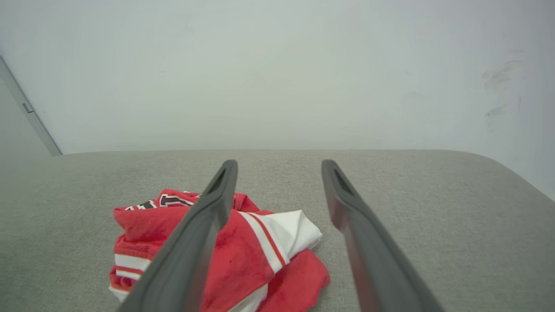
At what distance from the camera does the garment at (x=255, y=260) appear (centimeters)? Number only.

16.0

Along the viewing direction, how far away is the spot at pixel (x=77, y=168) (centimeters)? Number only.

45.2

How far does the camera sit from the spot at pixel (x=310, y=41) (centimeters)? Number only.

48.6

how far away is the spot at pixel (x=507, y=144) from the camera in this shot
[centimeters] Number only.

54.2

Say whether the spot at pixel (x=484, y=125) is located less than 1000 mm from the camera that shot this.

yes

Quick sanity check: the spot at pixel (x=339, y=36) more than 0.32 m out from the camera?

yes

